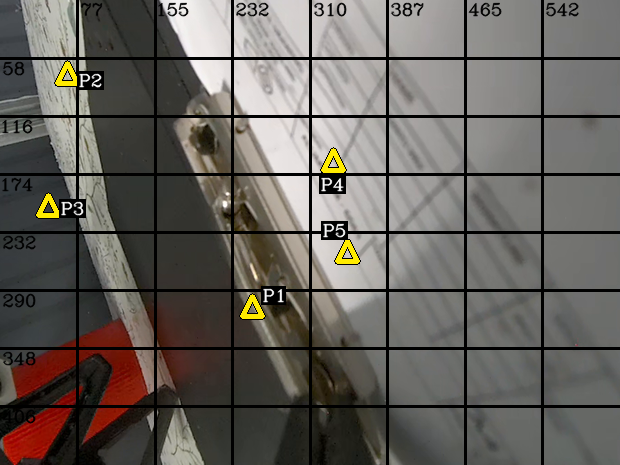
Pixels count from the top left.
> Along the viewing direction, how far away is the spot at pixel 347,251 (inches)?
It's roughly 3.3 inches from the lens.
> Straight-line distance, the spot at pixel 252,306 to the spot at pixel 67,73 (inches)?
roughly 13.3 inches
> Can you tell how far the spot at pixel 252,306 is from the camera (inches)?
4.3 inches or so.
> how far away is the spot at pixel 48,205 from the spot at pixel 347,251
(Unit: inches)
roughly 30.2 inches
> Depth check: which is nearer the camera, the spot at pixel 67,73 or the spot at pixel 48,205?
The closer one is the spot at pixel 67,73.
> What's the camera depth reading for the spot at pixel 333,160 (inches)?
3.0 inches, roughly.
